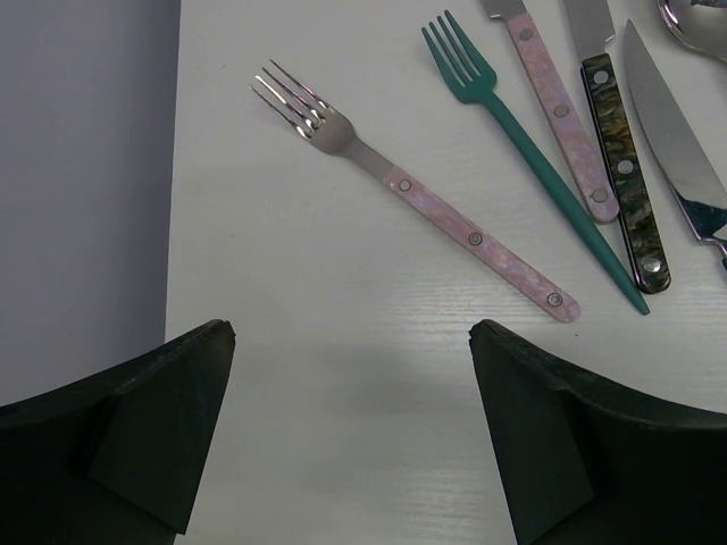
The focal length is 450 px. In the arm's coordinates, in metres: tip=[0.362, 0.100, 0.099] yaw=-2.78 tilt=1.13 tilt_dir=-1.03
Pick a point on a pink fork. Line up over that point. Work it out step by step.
Pink fork: at (419, 198)
Going straight down, the gripper lands at: (412, 343)
Offset right in the image ≈ 0.008 m
Offset up in the image ≈ 0.073 m
Image right, in the arm's axes = (cos(yaw), sin(yaw)) = (cos(-2.78), sin(-2.78)) = (-0.935, -0.354)
Image up, in the arm's axes = (-sin(yaw), cos(yaw)) = (0.354, -0.935)
Move = offset right × image right + offset up × image up = 0.008 × (-0.935, -0.354) + 0.073 × (0.354, -0.935) = (0.018, -0.071) m
Target = tip + move = (0.362, 0.100) + (0.018, -0.071) = (0.380, 0.029) m
Length of the move = √(0.018² + (-0.071)²) = 0.073 m
Already lined up (within 0.02 m)? 0.073 ≥ 0.02, so no
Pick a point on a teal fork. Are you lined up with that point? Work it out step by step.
Teal fork: at (548, 170)
Going straight down, the gripper lands at: (412, 343)
Offset right in the image ≈ 0.071 m
Offset up in the image ≈ 0.078 m
Image right, in the arm's axes = (cos(yaw), sin(yaw)) = (cos(-2.78), sin(-2.78)) = (-0.935, -0.354)
Image up, in the arm's axes = (-sin(yaw), cos(yaw)) = (0.354, -0.935)
Move = offset right × image right + offset up × image up = 0.071 × (-0.935, -0.354) + 0.078 × (0.354, -0.935) = (-0.039, -0.098) m
Target = tip + move = (0.362, 0.100) + (-0.039, -0.098) = (0.323, 0.002) m
Length of the move = √((-0.039)² + (-0.098)²) = 0.105 m
Lined up (within 0.02 m)? 0.105 ≥ 0.02, so no
